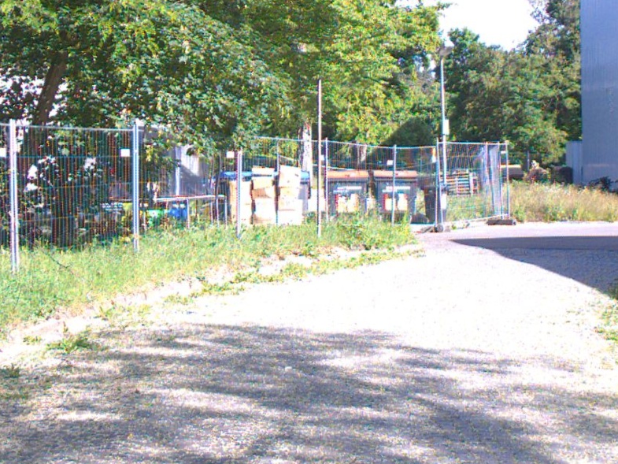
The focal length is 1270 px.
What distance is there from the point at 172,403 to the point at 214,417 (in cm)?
55

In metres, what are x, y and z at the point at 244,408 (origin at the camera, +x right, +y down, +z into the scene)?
(-0.42, 1.09, 8.28)

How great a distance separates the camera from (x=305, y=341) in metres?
11.4

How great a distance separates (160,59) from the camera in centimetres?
1848

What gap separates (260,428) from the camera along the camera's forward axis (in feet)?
25.1

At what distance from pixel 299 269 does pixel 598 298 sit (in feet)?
19.8

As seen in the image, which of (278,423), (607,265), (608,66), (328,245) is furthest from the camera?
(608,66)

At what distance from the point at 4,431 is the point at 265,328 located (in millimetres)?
4987

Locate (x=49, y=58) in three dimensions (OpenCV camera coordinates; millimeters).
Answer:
(-3882, -2457, 18711)

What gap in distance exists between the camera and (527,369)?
32.7 feet

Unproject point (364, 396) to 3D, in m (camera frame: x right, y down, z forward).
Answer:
(0.37, 1.06, 8.72)

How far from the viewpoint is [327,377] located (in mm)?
9546

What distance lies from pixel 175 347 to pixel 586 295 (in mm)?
6432

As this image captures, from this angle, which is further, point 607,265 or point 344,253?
point 344,253

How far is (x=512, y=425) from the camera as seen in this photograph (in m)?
7.89

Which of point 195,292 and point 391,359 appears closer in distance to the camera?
point 391,359

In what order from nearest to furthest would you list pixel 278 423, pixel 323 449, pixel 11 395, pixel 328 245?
pixel 323 449
pixel 278 423
pixel 11 395
pixel 328 245

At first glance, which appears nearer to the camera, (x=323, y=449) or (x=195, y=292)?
(x=323, y=449)

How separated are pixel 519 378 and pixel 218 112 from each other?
10.0 metres

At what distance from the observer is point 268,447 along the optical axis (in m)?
7.16

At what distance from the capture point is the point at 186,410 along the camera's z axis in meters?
8.19

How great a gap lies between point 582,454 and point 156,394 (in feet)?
10.1

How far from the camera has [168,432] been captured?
7.62 m
